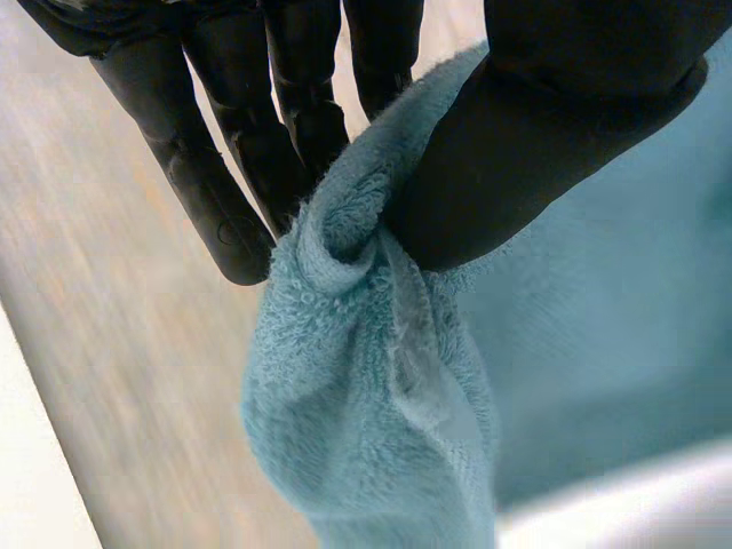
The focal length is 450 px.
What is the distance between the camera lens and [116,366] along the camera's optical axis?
1.821 feet

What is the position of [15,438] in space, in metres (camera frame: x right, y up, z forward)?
(-0.390, -0.178, 0.493)

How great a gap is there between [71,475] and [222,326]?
0.244m

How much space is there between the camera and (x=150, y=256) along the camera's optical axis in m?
0.581

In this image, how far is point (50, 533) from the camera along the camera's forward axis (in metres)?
0.464

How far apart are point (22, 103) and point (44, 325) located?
0.311m

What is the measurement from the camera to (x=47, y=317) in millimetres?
562

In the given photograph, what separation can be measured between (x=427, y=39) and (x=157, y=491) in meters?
0.708

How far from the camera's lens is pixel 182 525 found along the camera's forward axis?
52.7 centimetres

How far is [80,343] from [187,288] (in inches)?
5.74

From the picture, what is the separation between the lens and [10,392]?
518 millimetres

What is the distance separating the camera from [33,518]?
0.459 metres

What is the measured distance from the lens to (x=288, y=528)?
53.2 cm

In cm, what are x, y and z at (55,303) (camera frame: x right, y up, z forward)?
(-39.6, -3.2, 56.6)
